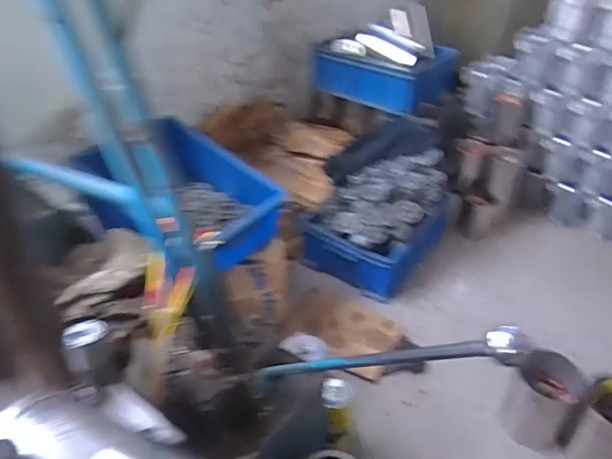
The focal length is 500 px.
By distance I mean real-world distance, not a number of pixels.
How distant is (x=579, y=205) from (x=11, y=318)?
5.336 feet

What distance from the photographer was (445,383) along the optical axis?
3.523 feet

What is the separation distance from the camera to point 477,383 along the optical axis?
1.033 m

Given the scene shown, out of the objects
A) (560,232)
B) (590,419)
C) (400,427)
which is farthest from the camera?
(560,232)

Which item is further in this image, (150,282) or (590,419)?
(590,419)

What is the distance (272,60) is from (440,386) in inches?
45.00

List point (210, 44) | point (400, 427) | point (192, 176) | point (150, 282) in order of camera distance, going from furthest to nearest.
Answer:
point (210, 44)
point (192, 176)
point (400, 427)
point (150, 282)

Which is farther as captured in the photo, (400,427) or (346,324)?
(346,324)

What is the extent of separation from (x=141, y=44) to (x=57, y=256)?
0.585 meters

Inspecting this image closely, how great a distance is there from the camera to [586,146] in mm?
1524

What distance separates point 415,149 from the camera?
1289mm

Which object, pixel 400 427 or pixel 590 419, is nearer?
pixel 590 419

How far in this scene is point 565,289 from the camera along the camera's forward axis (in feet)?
5.676

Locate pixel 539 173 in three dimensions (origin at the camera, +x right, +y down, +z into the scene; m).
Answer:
(0.757, -0.183, 1.626)

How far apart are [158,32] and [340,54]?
605mm

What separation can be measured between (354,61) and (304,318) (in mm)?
833

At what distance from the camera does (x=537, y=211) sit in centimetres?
172.0

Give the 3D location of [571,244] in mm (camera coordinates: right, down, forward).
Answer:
(893, 49, 1687)

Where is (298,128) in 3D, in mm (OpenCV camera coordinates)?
(-23, -333, 1661)

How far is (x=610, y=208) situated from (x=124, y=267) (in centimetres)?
144.3

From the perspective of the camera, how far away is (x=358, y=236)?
1272 millimetres

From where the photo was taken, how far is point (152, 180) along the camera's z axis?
1222mm

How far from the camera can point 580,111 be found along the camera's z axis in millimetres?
1511
